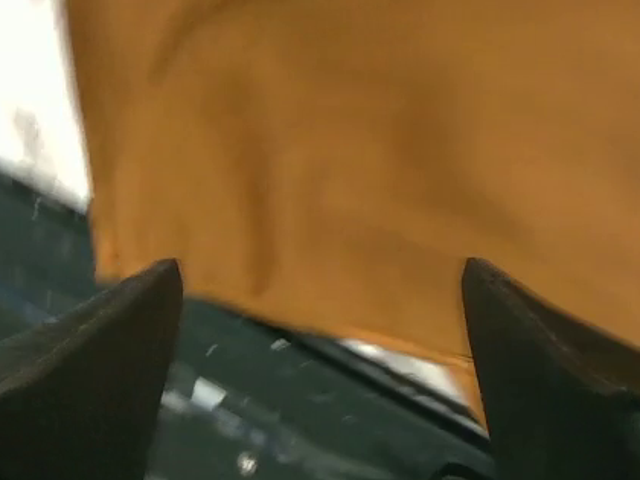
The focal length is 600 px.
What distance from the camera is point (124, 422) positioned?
0.115 m

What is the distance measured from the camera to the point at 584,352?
8.6cm

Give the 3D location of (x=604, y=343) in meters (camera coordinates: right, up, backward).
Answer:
(0.043, -0.016, -0.091)

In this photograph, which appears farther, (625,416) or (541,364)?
(541,364)

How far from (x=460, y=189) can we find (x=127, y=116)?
146 millimetres

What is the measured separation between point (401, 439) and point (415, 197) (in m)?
0.123

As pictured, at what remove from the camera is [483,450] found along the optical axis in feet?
0.912

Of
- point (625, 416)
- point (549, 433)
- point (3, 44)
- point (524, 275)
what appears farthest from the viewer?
point (3, 44)

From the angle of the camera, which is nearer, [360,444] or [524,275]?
[524,275]

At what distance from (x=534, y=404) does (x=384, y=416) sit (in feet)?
0.649

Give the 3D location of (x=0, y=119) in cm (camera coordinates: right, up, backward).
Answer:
(-15.1, 5.7, -28.3)

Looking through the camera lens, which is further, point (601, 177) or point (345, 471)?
point (345, 471)

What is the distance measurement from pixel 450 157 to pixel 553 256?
5.6 cm

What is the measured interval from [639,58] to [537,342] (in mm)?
147

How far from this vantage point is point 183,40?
237mm

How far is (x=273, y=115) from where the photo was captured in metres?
0.239

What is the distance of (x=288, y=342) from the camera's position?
11.24 inches

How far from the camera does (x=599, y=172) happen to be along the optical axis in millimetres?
213

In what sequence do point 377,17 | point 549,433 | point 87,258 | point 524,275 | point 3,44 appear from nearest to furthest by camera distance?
point 549,433 < point 377,17 < point 524,275 < point 3,44 < point 87,258

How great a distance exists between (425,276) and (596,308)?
68mm

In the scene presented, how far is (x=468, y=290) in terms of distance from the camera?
14.5cm

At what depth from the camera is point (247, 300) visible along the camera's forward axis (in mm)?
282

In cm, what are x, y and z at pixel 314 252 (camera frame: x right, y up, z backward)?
(-0.2, -0.5, -26.1)
